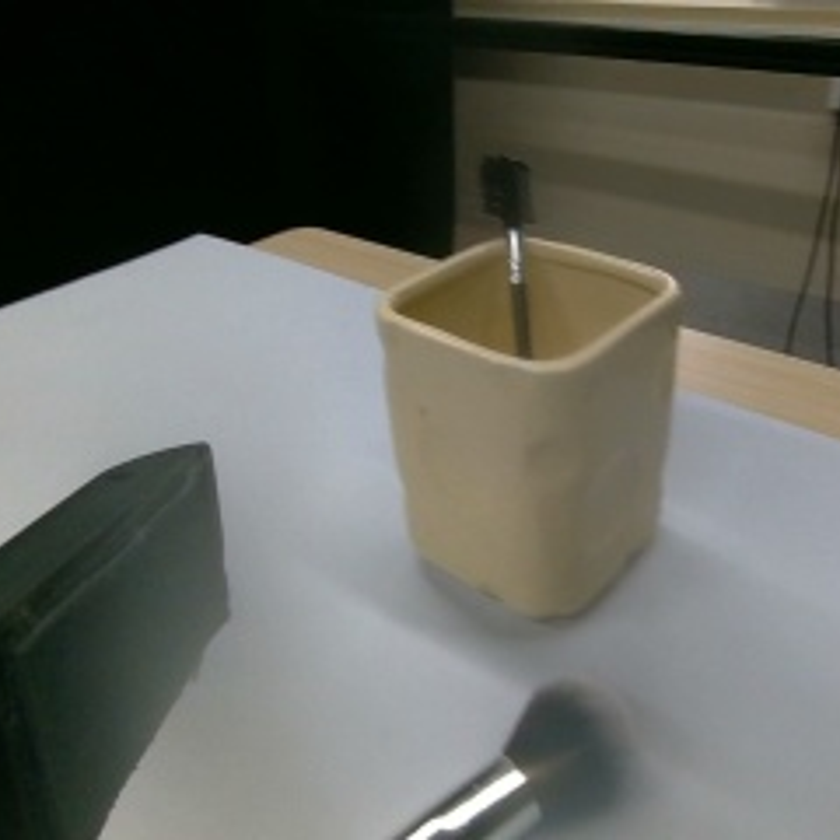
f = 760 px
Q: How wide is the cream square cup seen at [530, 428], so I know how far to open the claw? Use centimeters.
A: 9.8cm
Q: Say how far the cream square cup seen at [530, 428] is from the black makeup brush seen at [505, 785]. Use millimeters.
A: 97mm
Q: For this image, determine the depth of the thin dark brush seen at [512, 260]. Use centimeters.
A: 28.3cm
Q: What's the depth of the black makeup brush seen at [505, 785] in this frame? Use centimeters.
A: 20.2cm
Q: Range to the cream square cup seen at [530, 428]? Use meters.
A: 0.218m
